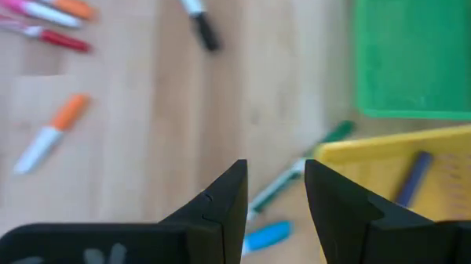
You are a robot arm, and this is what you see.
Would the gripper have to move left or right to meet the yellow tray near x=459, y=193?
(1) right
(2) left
1
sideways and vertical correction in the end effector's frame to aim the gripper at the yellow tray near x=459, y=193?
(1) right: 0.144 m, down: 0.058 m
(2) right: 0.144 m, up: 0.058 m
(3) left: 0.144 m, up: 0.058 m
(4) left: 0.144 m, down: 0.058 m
1
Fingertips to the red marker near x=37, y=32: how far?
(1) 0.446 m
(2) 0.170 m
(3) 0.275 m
3
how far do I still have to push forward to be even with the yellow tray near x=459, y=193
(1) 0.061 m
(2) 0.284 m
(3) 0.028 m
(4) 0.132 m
1
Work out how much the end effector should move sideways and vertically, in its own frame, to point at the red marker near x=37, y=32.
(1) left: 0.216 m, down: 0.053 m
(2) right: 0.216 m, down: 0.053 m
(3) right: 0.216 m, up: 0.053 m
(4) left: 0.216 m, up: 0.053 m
4
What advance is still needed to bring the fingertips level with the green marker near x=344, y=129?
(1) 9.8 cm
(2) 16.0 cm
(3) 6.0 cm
1
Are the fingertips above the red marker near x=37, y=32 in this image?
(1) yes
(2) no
2
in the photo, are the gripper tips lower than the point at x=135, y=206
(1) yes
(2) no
2
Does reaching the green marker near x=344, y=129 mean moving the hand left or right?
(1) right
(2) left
1
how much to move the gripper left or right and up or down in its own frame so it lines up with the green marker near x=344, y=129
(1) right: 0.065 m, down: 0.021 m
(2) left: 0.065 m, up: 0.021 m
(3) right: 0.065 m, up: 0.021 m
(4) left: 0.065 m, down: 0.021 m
1
